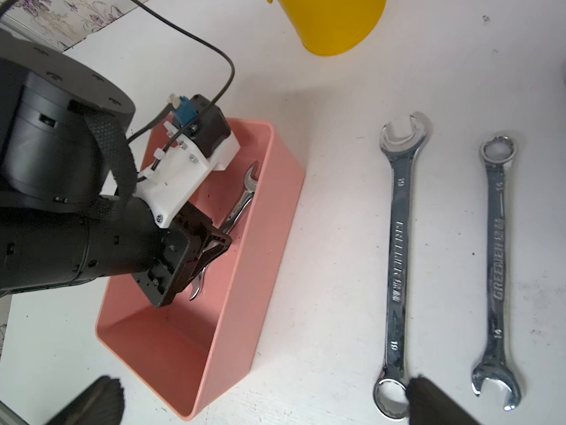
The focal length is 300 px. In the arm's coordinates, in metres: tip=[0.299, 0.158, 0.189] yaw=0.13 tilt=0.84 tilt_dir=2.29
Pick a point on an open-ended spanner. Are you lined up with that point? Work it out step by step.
Open-ended spanner: pixel (497, 150)
Going straight down, the gripper lands at: (372, 331)
Offset right in the picture ≈ 0.100 m
Offset up in the picture ≈ 0.129 m
Picture right, in the arm's axes = (cos(yaw), sin(yaw)) = (cos(0.13), sin(0.13)) = (0.992, 0.130)
Picture up, in the arm's axes = (-sin(yaw), cos(yaw)) = (-0.130, 0.992)
Move = offset right × picture right + offset up × picture up = 0.100 × (0.992, 0.130) + 0.129 × (-0.130, 0.992) = (0.082, 0.141) m
New position = tip + move = (0.299, 0.158) + (0.082, 0.141) = (0.381, 0.299) m
Length of the move = √(0.082² + 0.141²) = 0.163 m
Lined up (within 0.02 m)? 0.163 ≥ 0.02, so no
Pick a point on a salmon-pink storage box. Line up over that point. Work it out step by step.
Salmon-pink storage box: pixel (166, 355)
Going straight down, the gripper lands at: (372, 331)
Offset right in the picture ≈ -0.203 m
Offset up in the picture ≈ -0.033 m
Picture right, in the arm's axes = (cos(yaw), sin(yaw)) = (cos(0.13), sin(0.13)) = (0.992, 0.130)
Picture up, in the arm's axes = (-sin(yaw), cos(yaw)) = (-0.130, 0.992)
Move = offset right × picture right + offset up × picture up = -0.203 × (0.992, 0.130) + (-0.033) × (-0.130, 0.992) = (-0.197, -0.059) m
New position = tip + move = (0.299, 0.158) + (-0.197, -0.059) = (0.102, 0.099) m
Length of the move = √((-0.197)² + (-0.059)²) = 0.206 m
Lined up before the move (within 0.02 m)? 0.206 ≥ 0.02, so no
